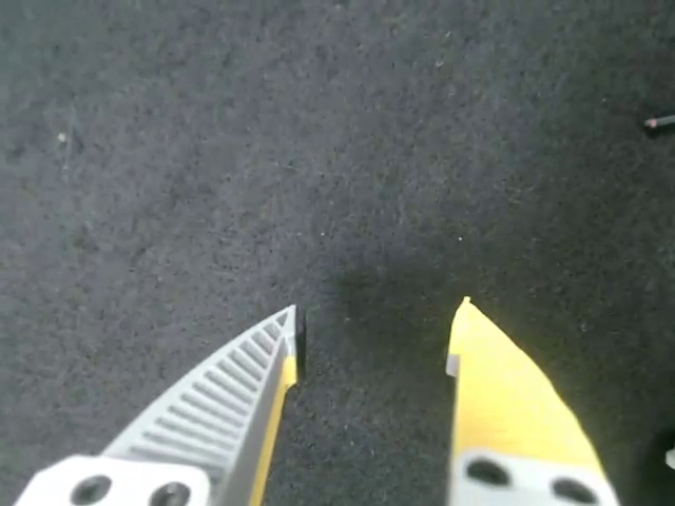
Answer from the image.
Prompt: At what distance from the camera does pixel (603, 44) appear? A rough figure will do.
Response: 127 mm

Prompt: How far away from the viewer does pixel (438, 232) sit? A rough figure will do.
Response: 138 mm

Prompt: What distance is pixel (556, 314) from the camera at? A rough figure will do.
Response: 143 mm

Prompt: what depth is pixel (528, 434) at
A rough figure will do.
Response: 83 mm

